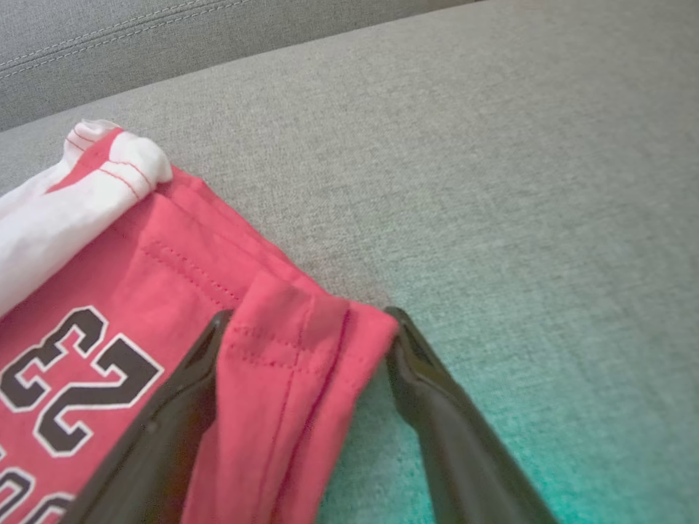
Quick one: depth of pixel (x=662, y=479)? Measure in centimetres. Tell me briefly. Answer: The camera's distance to pixel (x=662, y=479) comes out to 8.6 cm.
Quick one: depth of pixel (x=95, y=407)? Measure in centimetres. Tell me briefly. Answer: The camera's distance to pixel (x=95, y=407) comes out to 8.7 cm.
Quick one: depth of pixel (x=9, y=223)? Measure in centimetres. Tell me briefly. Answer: The camera's distance to pixel (x=9, y=223) comes out to 9.8 cm.
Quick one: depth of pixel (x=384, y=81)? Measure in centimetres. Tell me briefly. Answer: The camera's distance to pixel (x=384, y=81) comes out to 16.1 cm.
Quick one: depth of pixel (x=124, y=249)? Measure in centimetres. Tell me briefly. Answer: The camera's distance to pixel (x=124, y=249) comes out to 11.0 cm.
